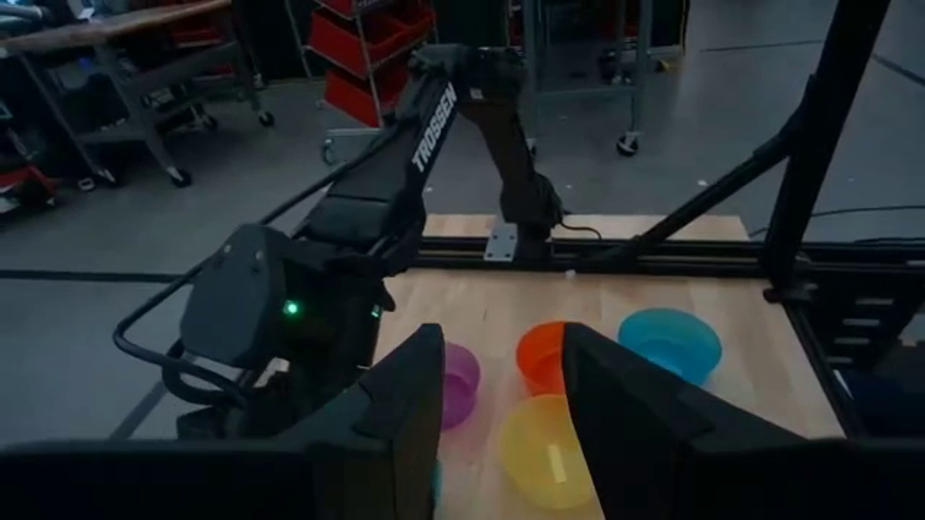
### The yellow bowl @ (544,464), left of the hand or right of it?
To line up with the yellow bowl @ (544,464), the gripper must shift right.

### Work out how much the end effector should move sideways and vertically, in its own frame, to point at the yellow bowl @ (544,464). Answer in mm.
Aligning the claw with the yellow bowl @ (544,464) in the gripper's frame takes 73 mm to the right and 320 mm down.

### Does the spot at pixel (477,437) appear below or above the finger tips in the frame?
In the frame, the spot at pixel (477,437) is below the finger tips.

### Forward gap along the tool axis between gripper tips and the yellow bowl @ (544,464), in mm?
The along-axis distance from the fingertips to the yellow bowl @ (544,464) works out to 304 mm.

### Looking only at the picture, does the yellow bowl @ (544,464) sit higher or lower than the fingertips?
In the picture, the yellow bowl @ (544,464) appears lower than the fingertips.

